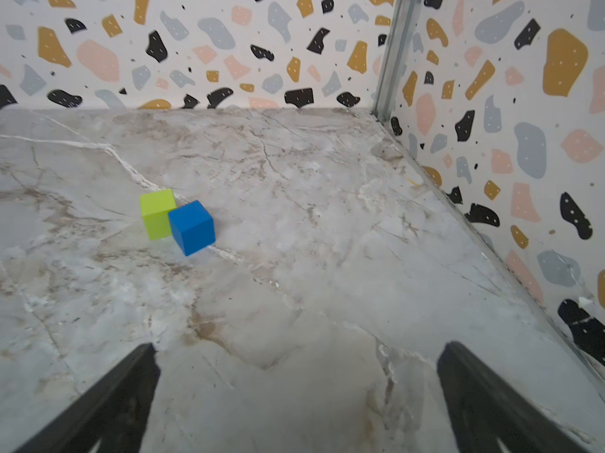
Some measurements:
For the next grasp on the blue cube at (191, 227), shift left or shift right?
left

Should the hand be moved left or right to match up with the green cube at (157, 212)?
left

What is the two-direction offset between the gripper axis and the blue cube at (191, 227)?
8.9 centimetres left, 5.2 centimetres down

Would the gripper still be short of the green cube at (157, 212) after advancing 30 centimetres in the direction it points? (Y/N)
N

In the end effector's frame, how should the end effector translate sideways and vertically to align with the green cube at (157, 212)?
12.4 centimetres left, 4.7 centimetres down

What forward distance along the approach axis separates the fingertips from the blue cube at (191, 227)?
15.1 centimetres

